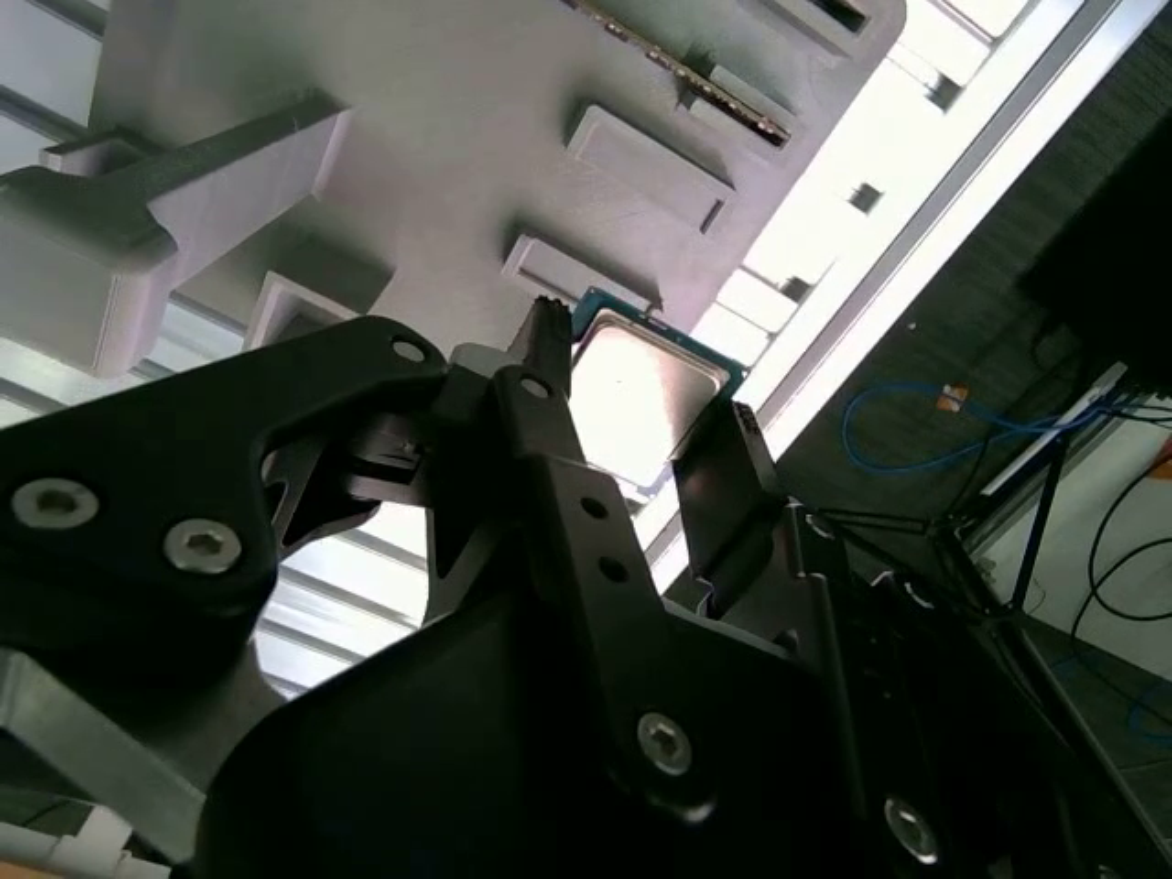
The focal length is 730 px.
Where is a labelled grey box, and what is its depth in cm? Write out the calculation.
Location: (605, 141)
Endpoints: (579, 126), (720, 211)
Size in pixels = sqrt((720 - 579)**2 + (211 - 126)**2) = 165 px
Physical size ~ 5.5 cm
Distance from the camera = focal length * physical size / size in pixels = 730 * 5.5 / 165 = 24.3 cm
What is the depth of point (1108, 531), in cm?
123.8
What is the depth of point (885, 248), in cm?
26.9
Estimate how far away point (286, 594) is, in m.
0.367
